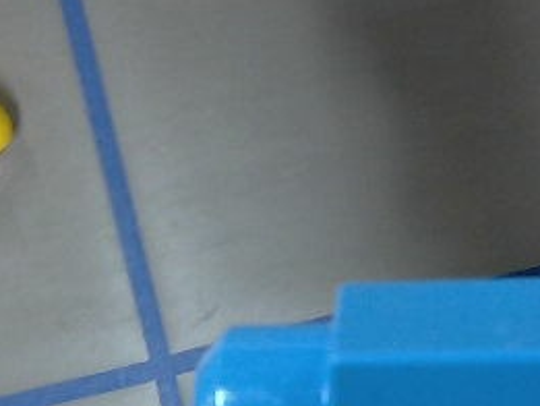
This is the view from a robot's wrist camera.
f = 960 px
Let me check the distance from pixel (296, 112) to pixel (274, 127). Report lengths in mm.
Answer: 12 millimetres.
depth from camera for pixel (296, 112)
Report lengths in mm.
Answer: 432 millimetres.
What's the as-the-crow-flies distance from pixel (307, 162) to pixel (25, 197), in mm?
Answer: 128 millimetres.
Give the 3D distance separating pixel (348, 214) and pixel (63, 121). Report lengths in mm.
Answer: 135 millimetres.
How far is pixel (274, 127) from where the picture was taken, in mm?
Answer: 434 millimetres.
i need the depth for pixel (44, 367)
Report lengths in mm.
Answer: 455 millimetres.
